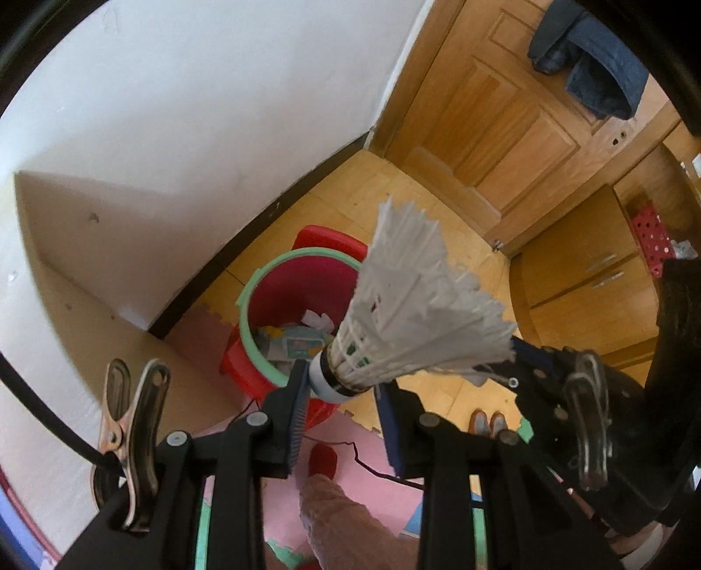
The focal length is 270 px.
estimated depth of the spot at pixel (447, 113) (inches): 35.3
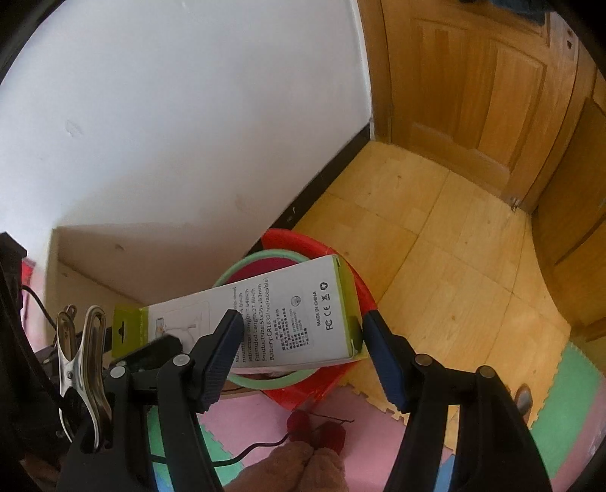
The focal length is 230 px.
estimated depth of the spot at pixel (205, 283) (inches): 31.2
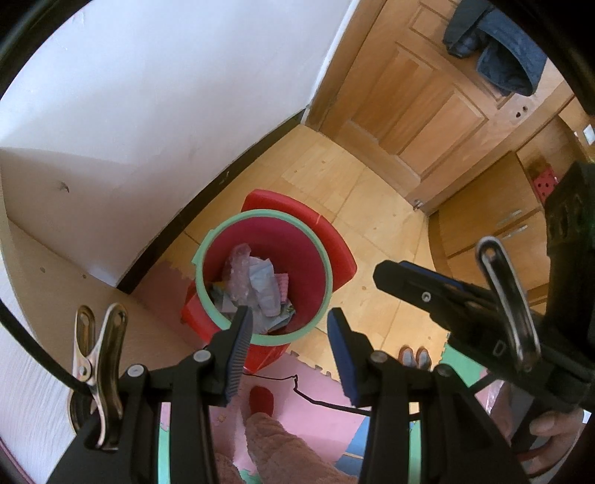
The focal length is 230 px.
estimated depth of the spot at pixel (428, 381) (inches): 2.5
